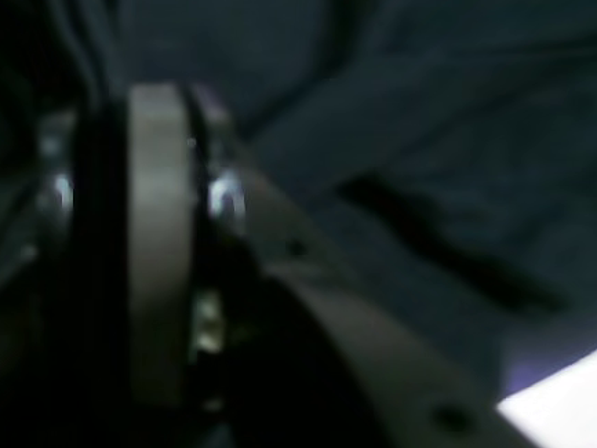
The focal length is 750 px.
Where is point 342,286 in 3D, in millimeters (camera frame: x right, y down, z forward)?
(4, 6, 83)

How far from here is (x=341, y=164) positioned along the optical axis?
0.620 feet

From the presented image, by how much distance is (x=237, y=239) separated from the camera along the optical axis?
0.089 metres

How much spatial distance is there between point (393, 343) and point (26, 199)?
0.152 ft

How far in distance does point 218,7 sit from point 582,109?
0.104 metres

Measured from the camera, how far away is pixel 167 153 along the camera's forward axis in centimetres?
9.9

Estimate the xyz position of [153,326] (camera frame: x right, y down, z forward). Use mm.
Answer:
(-19, 13, 99)

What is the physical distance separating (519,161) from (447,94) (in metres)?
0.028

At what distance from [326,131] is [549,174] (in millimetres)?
67

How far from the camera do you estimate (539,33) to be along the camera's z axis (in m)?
0.217

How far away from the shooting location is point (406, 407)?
6.8 centimetres

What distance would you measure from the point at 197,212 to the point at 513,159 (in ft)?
0.438

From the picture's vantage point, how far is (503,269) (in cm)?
20.4

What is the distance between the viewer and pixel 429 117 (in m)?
0.199

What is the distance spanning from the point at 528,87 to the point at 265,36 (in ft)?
0.233

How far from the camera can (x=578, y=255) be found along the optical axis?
217 millimetres

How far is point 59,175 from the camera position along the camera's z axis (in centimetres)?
9.3

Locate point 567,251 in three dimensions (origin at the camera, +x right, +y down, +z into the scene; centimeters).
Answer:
(6.6, 0.6, 21.5)
